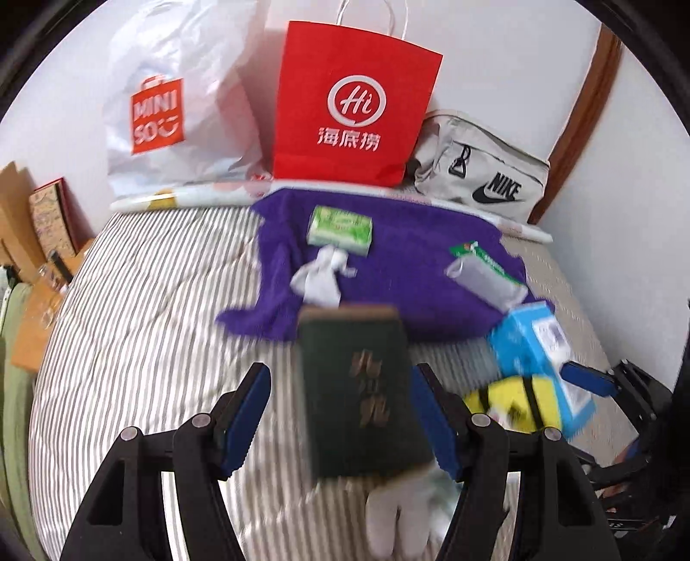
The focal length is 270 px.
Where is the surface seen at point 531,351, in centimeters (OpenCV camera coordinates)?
(19.1, 5.1, 21.3)

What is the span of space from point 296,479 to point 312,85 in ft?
1.448

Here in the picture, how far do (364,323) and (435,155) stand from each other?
377mm

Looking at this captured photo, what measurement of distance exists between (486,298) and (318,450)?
0.253 m

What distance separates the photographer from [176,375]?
190 mm

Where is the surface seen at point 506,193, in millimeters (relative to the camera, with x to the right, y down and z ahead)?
(321, -208, 414)

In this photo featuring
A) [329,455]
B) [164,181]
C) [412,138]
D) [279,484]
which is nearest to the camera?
[329,455]

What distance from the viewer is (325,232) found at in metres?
0.296

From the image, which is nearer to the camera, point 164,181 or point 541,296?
point 164,181

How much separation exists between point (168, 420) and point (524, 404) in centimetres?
30.5

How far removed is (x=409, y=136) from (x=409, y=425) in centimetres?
40.6

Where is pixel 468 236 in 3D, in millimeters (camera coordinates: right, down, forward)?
(205, -102, 386)

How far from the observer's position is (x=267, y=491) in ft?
0.498

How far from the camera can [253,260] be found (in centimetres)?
28.7

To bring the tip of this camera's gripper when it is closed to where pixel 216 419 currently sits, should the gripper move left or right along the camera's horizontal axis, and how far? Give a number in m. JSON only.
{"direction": "left", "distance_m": 0.041}

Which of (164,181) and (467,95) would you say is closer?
(164,181)

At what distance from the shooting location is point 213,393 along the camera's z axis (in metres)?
0.190

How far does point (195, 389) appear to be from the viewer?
0.617ft

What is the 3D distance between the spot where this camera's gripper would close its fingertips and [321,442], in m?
0.045

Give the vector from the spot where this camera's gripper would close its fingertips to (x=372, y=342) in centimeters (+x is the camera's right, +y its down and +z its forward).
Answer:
(2.1, -0.6, 4.7)

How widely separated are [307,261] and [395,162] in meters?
0.251

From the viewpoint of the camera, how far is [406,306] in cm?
27.9

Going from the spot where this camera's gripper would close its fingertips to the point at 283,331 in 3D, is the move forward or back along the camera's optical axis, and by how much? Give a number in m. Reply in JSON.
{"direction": "forward", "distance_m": 0.079}

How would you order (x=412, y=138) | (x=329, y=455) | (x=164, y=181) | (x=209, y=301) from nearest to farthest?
(x=329, y=455) < (x=209, y=301) < (x=164, y=181) < (x=412, y=138)

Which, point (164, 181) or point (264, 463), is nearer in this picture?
point (264, 463)

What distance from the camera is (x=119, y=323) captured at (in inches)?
7.91

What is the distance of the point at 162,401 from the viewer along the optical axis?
17.3 cm
